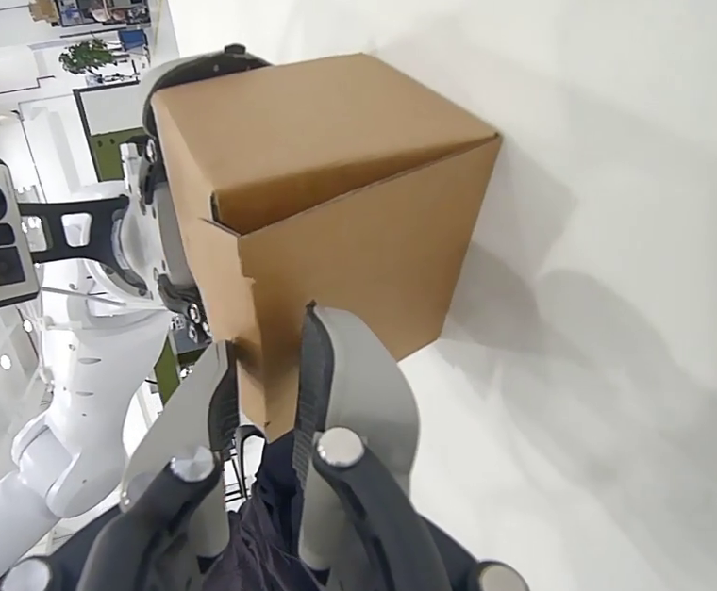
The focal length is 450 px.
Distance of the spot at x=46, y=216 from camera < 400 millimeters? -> yes
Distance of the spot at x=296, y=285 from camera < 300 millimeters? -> yes
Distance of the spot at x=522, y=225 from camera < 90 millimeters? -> no
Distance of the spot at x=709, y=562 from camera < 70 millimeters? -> no
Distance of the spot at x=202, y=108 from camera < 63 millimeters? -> no
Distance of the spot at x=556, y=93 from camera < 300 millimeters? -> yes
